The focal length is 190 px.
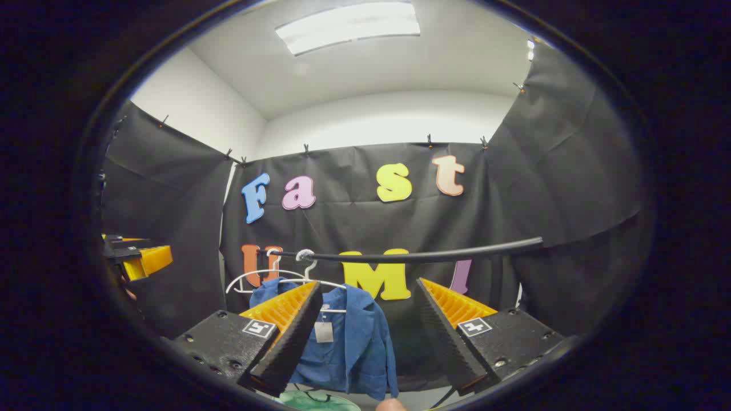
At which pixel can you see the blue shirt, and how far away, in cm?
(348, 347), 30.6 cm

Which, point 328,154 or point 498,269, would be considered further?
point 328,154

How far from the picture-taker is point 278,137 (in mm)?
1918

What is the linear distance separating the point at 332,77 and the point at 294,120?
802 mm

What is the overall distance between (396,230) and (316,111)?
2045 millimetres

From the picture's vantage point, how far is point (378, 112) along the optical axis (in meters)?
1.766

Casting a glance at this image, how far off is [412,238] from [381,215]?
0.673 feet

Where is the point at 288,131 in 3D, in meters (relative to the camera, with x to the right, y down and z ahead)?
(-0.973, -1.105, 1.923)

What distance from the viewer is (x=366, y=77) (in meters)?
1.714

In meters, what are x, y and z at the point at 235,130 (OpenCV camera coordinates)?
(-1.625, -1.110, 1.613)

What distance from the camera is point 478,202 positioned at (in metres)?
0.900

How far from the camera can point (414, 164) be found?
40.70 inches

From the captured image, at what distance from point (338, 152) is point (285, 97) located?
5.712 feet

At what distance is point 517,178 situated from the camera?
67.6 cm

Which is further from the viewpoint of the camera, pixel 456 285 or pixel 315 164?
pixel 315 164

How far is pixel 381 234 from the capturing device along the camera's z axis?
0.903 metres

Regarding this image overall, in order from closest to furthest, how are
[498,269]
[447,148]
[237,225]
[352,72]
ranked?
[498,269] → [237,225] → [447,148] → [352,72]

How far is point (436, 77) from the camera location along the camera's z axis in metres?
1.602
